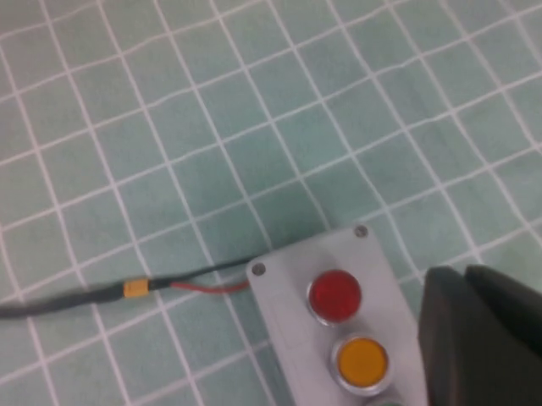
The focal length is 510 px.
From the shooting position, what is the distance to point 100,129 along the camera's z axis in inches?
12.39

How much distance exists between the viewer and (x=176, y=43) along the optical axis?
332mm

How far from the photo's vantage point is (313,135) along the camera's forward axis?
307mm

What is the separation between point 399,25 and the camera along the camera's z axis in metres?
0.329

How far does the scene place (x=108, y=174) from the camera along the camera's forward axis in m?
0.305

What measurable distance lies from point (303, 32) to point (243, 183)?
110 mm

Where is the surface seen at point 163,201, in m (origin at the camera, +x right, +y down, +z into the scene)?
(-0.059, -0.004, 0.299)

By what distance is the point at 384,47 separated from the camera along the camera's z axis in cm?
32.4

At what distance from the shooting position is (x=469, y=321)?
0.075 meters

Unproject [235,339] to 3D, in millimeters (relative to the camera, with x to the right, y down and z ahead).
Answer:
(-16, 70, 275)

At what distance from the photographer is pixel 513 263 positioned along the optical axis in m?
0.279

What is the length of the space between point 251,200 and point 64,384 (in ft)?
0.458

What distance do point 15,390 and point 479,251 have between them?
258 mm

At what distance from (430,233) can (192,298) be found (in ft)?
0.448
